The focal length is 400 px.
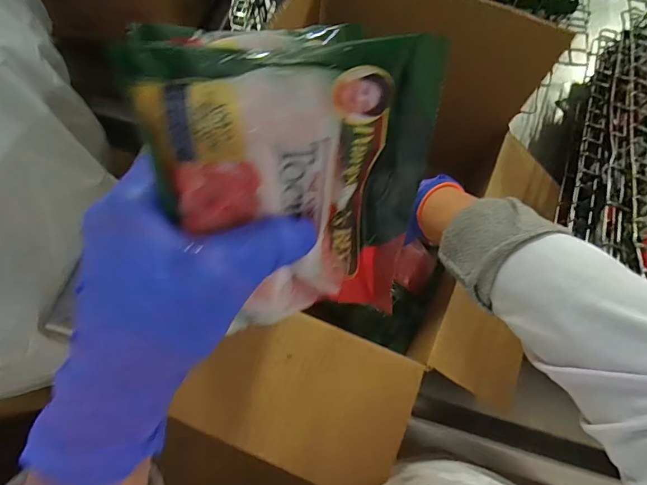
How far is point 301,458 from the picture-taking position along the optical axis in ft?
1.101

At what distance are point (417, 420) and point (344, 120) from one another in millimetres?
447

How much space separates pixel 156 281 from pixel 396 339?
14.39 inches

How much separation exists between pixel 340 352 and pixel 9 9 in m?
0.483

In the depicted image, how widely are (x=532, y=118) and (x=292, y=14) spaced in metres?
0.439

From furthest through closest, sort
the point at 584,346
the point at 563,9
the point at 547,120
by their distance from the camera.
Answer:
the point at 547,120 > the point at 563,9 > the point at 584,346

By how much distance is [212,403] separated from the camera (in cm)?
35.1

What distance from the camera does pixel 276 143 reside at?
0.501 ft

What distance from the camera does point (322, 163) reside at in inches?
6.65

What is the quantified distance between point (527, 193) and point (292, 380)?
34.4cm

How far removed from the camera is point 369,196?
0.645 ft

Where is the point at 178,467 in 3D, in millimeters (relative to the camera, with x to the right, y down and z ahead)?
(-430, 667, 1172)

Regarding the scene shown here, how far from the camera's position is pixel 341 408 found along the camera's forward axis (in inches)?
13.67

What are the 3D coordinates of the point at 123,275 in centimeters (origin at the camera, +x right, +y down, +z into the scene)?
(-8.1, 1.3, 16.0)

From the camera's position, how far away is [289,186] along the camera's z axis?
17.4 centimetres

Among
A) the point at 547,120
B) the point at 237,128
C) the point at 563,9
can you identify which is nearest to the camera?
the point at 237,128

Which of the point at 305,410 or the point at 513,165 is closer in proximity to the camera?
the point at 305,410

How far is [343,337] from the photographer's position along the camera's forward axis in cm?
36.6

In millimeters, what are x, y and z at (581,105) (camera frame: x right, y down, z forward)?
(362, -193, 553)

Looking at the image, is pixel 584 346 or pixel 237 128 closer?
pixel 237 128

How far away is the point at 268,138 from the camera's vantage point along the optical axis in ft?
0.493

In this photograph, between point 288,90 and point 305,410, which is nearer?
point 288,90

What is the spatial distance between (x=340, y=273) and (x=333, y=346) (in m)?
0.162
